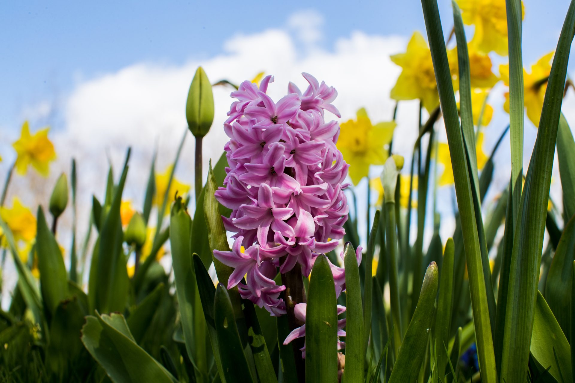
What is the distance between the camera and the yellow daffodil at (416, 74)?
Options: 0.907 meters | 1.544 meters | 0.533 meters | 2.626 meters
0.533 meters
What is the distance between the camera and the long green leaf at (187, 286)?
Options: 0.210 meters | 0.111 meters | 0.058 meters | 0.398 meters
0.398 meters
Of the yellow daffodil at (416, 74) and the green bud sheath at (200, 104), name the bigger one.
Options: the green bud sheath | the yellow daffodil
the yellow daffodil
Which one is farther, camera-wise: the pink flower cluster at (281, 187) or the green bud sheath at (200, 104)?
Options: the pink flower cluster | the green bud sheath
the green bud sheath
What size is the pink flower cluster at (281, 187) along its longest edge?
Options: 0.120 meters | 0.049 meters | 0.189 meters | 0.077 meters
0.120 meters
